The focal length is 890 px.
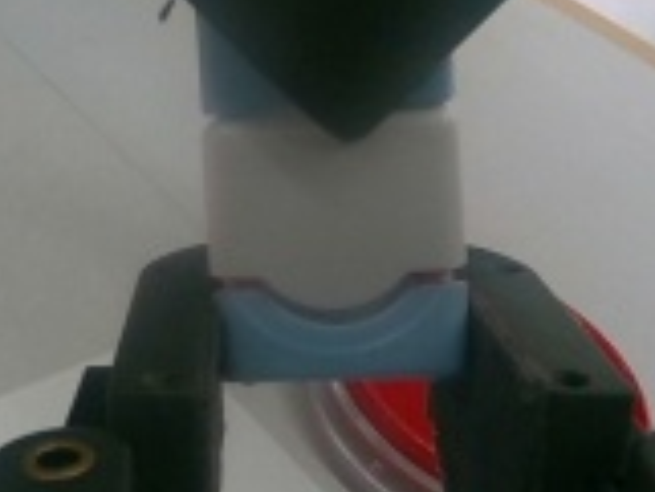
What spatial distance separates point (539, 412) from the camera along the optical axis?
0.07m

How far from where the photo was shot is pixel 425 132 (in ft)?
0.25

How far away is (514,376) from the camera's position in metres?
0.08

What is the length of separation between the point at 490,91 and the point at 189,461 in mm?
309

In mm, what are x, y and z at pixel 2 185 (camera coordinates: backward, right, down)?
(-220, -83, -16)

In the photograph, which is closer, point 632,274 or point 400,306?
point 400,306

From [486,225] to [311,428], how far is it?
113 mm

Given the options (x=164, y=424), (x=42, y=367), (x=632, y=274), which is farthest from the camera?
(x=632, y=274)

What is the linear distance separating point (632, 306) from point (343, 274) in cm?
20.7

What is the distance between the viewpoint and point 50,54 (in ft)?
0.91

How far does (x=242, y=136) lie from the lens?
0.08 metres

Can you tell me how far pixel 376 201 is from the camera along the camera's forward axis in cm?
8.1

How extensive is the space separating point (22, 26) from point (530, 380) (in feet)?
0.83

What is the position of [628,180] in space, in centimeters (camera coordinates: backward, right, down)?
(-33.6, 11.0, -2.4)

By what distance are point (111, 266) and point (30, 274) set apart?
20 millimetres

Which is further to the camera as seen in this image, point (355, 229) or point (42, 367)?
point (42, 367)

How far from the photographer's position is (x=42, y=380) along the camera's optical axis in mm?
177

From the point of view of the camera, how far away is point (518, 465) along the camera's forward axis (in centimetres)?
7.6

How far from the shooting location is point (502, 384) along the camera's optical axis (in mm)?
79

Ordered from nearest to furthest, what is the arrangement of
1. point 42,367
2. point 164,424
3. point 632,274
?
point 164,424, point 42,367, point 632,274

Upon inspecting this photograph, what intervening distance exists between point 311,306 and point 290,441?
0.356 feet

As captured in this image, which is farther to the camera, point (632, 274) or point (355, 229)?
point (632, 274)

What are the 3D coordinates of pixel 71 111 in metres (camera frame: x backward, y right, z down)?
(-0.256, -0.076, -0.039)
